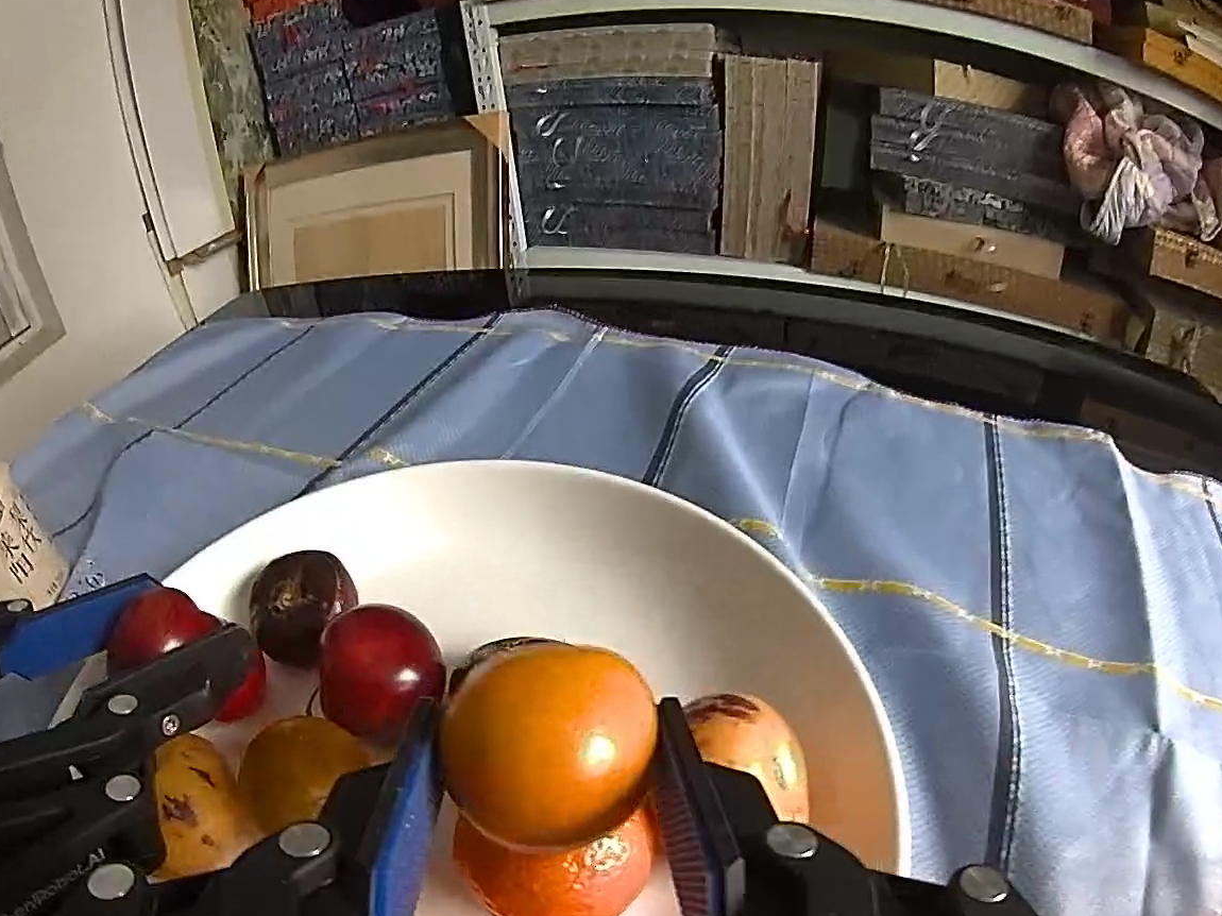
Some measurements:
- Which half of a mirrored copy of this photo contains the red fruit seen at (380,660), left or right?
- Right
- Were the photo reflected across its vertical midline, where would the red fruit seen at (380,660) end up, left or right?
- Right
